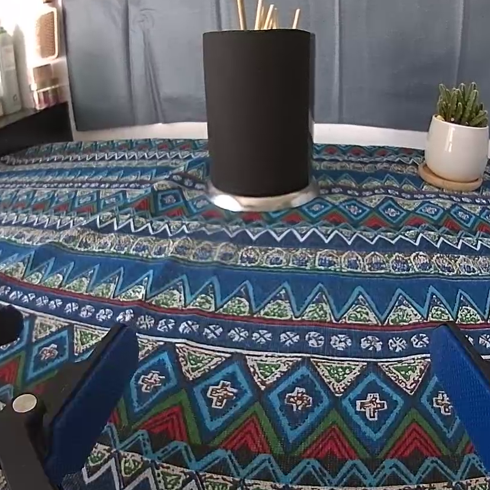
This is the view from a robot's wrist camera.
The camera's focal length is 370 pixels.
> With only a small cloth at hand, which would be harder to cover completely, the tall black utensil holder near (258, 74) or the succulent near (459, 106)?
The tall black utensil holder
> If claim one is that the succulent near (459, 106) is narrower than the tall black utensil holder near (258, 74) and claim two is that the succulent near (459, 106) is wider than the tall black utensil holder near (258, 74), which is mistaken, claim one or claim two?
Claim two
